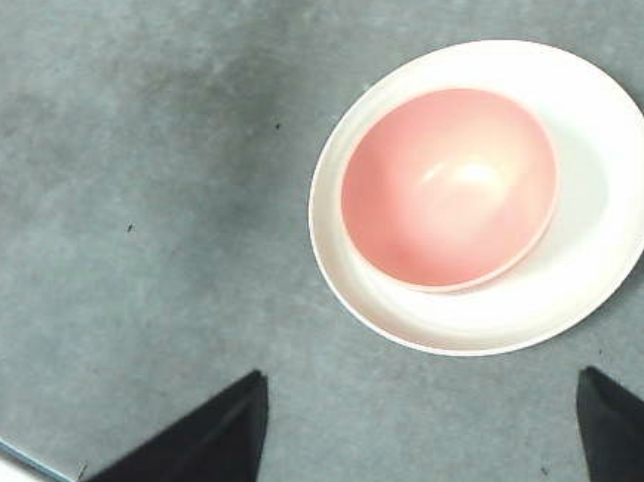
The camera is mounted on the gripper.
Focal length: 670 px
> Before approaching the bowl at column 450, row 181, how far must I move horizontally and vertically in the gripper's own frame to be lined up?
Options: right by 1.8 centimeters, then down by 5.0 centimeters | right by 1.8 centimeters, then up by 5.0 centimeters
right by 1.8 centimeters, then down by 5.0 centimeters
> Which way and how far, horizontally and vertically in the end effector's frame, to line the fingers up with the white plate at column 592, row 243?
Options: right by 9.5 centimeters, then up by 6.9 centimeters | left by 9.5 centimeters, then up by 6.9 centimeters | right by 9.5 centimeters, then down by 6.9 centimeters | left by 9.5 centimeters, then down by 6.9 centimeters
right by 9.5 centimeters, then down by 6.9 centimeters
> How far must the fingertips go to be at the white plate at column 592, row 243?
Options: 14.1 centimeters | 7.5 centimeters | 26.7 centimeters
26.7 centimeters
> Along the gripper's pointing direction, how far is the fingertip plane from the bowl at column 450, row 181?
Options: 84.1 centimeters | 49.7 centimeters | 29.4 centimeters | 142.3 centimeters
29.4 centimeters
